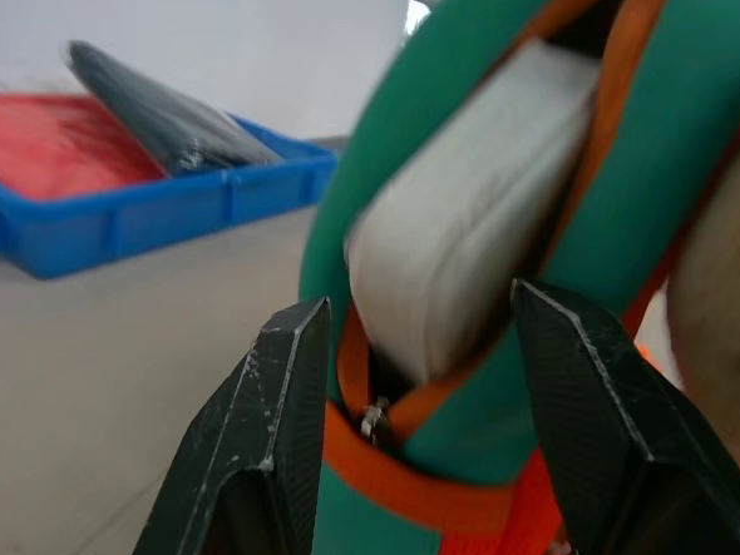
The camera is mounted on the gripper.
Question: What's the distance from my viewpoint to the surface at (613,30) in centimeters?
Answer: about 9 centimeters

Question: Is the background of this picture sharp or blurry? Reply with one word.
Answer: Blurry

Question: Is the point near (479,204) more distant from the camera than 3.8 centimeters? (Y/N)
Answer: Y

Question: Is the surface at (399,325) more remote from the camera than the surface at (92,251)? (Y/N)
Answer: N

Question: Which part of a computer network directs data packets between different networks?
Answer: A router

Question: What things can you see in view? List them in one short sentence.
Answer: I can see two dark gripper fingers, a green pouch with orange trim, a pale blocky object inside it, and a blue tray with red and dark items.

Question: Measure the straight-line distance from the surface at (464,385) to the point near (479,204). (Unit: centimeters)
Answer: about 4 centimeters

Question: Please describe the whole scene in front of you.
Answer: My two dark gripper fingers are on either side of a green fabric item with orange edging and an open zipper, with a pale blocky object in its opening. Behind it on the left, a blue tray holding something red and a dark item sits on a light surface. A pale wall fills the background.

